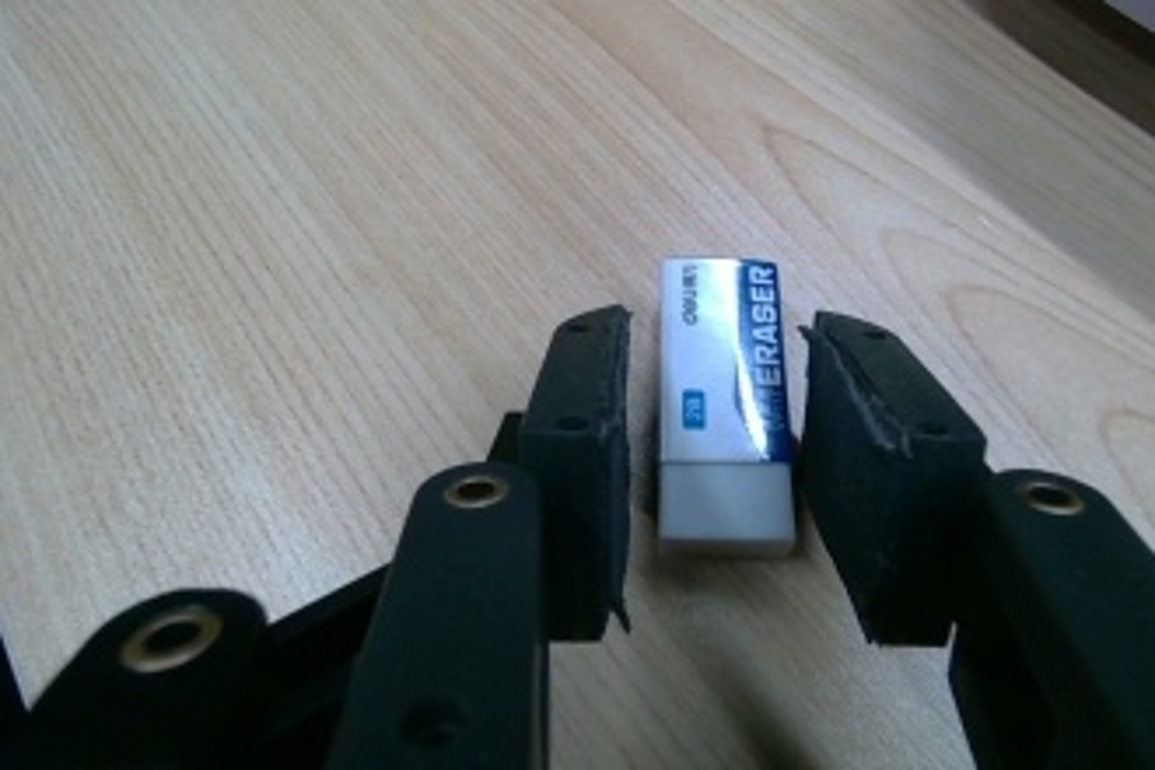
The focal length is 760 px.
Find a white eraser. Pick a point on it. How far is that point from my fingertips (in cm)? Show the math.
Where the fingertips would meet: pixel (716, 393), depth: about 11.2 cm
White eraser: pixel (722, 400), depth: about 9.2 cm
Ahead = object depth - fingertip depth = 9.2 - 11.2 = -2.0 cm
Right of the fingertips: about -0.1 cm
Down from the fingertips: about 0.0 cm
Total distance = sqrt(ahead^2 + right^2 + down^2) = sqrt((-2.0)^2 + (-0.1)^2 + 0.0^2) = 2.0 cm
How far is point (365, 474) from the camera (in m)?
0.11
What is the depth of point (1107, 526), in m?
0.06
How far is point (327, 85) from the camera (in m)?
0.15
